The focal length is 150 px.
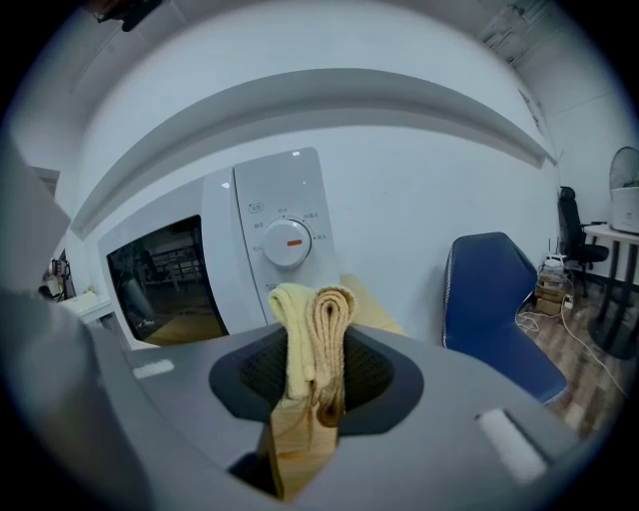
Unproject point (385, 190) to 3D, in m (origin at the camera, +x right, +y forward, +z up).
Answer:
(0.257, 0.537, 0.237)

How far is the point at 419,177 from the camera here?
533 mm

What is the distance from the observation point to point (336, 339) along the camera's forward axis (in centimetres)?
9.1

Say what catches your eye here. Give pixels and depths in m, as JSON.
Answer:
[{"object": "cloth", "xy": [318, 328], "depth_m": 0.083}]

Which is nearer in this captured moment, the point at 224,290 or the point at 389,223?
the point at 224,290

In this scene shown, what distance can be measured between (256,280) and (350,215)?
0.476 meters

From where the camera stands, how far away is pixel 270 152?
511 millimetres

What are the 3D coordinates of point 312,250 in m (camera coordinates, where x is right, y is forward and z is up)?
(-0.007, 0.131, 0.001)

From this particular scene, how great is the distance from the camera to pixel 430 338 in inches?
24.26

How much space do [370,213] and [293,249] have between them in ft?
1.647

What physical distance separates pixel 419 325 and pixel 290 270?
771 millimetres

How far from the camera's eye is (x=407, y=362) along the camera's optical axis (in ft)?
0.176

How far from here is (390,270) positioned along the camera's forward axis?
571mm

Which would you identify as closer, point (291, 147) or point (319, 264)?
point (319, 264)

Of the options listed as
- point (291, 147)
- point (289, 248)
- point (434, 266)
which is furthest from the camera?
point (434, 266)

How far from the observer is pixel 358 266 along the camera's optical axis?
566 millimetres

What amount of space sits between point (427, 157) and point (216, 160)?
0.921 meters

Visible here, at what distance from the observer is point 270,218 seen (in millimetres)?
126
